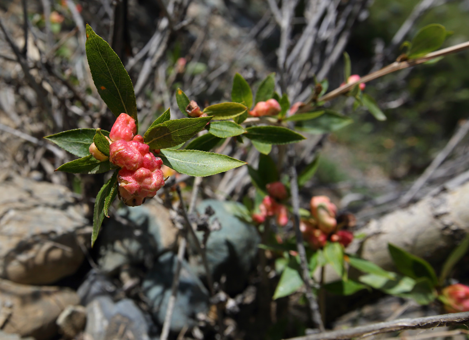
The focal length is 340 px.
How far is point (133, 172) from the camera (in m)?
0.121
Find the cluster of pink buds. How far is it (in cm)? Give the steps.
Position in the image: (132, 162)
Edges: (117, 117), (145, 199)
Apparent size = sqrt((145 - 117)^2 + (199 - 117)^2) = 87 px
Real size ≈ 3.0 cm
Distance from the camera = focal length * real size / apparent size = 340 * 3.0 / 87 = 11.7 cm
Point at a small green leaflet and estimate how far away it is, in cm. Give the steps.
Position in the image: (109, 75)
Edges: (86, 23), (136, 123)
Apparent size = sqrt((136 - 86)^2 + (123 - 23)^2) = 112 px
Real size ≈ 4.3 cm
Distance from the camera = focal length * real size / apparent size = 340 * 4.3 / 112 = 13.1 cm
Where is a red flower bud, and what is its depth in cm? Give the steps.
Position in the image: (266, 108)
Edges: (249, 112), (279, 105)
Apparent size = sqrt((279 - 249)^2 + (112 - 105)^2) = 31 px
Real size ≈ 1.5 cm
Distance from the camera = focal length * real size / apparent size = 340 * 1.5 / 31 = 16.5 cm
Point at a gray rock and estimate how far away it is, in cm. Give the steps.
Position in the image: (229, 244)
Edges: (226, 201), (234, 292)
Apparent size = sqrt((234 - 226)^2 + (292 - 201)^2) = 91 px
Real size ≈ 7.4 cm
Distance from the camera = focal length * real size / apparent size = 340 * 7.4 / 91 = 27.6 cm
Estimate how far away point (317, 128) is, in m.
0.194
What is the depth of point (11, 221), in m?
0.255
